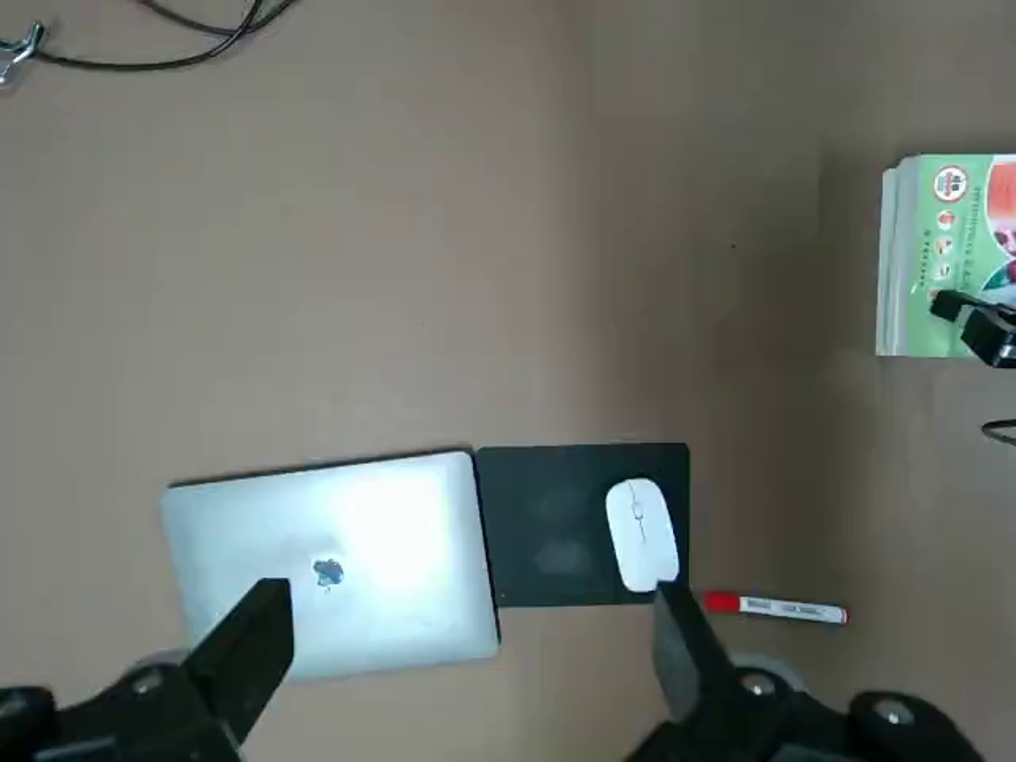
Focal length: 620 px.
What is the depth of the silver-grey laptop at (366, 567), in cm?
61.0
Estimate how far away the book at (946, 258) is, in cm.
53.7
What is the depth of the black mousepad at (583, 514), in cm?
62.8
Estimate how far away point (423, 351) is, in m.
0.586
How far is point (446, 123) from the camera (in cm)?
56.2
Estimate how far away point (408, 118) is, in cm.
56.2
